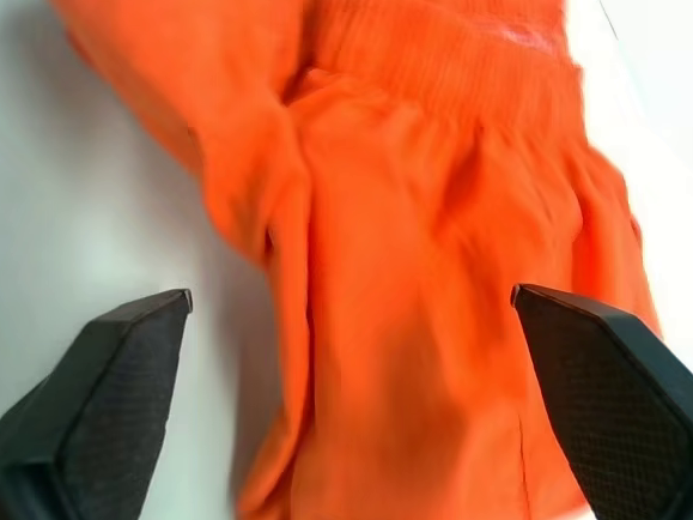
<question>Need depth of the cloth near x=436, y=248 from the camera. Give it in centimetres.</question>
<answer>Roughly 12.4 centimetres.</answer>
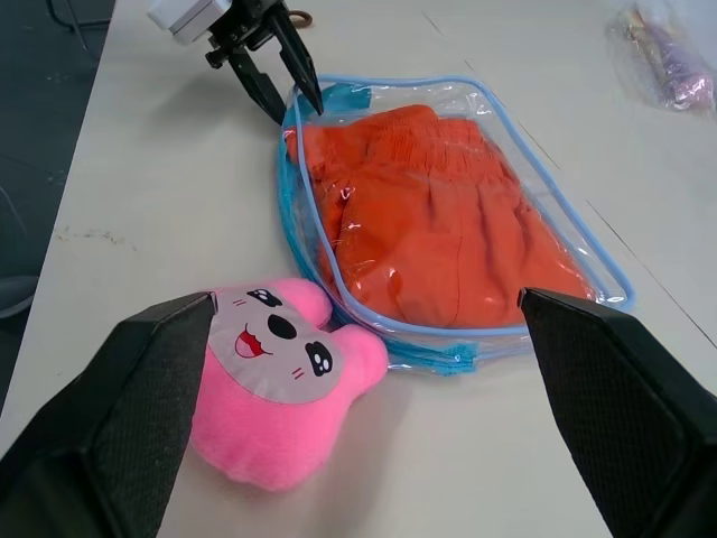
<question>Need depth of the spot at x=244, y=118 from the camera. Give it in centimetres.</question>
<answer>Roughly 37.7 centimetres.</answer>
